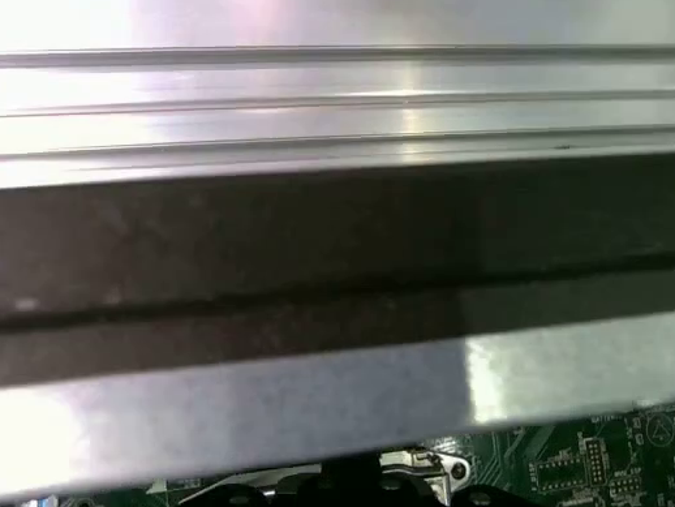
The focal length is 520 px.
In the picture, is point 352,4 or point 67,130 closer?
point 67,130

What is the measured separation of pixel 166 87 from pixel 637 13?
8.59 inches

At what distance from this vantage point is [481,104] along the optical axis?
0.224 metres

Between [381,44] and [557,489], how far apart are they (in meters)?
0.189

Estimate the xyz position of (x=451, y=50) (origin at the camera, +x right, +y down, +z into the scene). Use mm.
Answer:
(50, -89, 226)

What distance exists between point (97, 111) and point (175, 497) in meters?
0.143

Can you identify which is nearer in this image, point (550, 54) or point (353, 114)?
point (353, 114)

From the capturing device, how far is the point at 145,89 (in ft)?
0.652

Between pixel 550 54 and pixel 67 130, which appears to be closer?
pixel 67 130

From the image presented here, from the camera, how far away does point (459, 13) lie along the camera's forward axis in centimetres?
22.8

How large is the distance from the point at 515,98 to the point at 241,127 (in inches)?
4.71

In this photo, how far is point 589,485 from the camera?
0.197 meters

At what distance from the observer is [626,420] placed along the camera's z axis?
0.201 meters

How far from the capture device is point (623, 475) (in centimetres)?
20.0

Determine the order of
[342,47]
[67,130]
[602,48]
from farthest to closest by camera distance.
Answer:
[602,48], [342,47], [67,130]

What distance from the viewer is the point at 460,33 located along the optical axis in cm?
22.7

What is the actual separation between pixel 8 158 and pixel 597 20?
26.0cm

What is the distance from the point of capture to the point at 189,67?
0.666ft

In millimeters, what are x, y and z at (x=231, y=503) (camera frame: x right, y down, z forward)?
(-22, 51, 105)

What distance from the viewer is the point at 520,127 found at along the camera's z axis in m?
0.225

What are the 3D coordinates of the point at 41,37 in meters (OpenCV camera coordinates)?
(-0.115, -0.084, 0.193)

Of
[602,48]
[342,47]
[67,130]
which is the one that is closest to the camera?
[67,130]

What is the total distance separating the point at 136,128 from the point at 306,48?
77 mm
